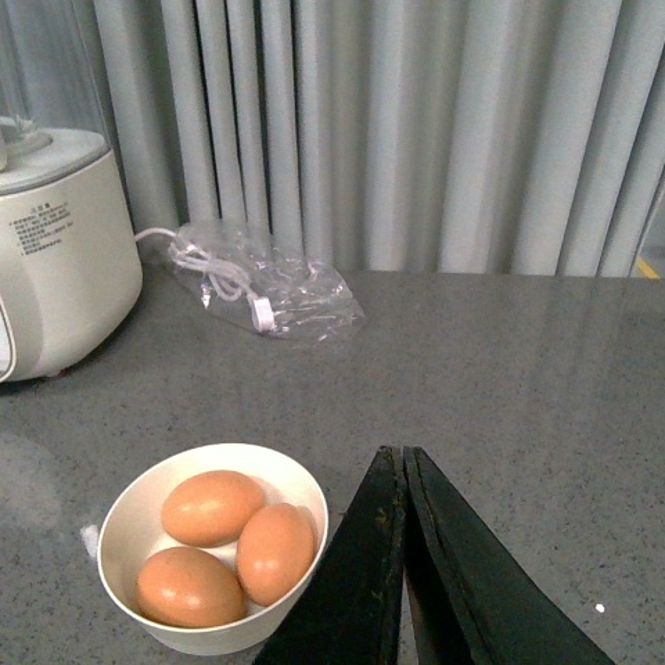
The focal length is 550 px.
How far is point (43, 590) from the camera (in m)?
0.31
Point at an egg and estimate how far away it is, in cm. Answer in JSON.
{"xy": [276, 543], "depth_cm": 28.4}
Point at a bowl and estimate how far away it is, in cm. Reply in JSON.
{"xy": [130, 536], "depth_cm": 30.2}
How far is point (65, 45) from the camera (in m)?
0.50
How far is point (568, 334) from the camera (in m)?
0.56
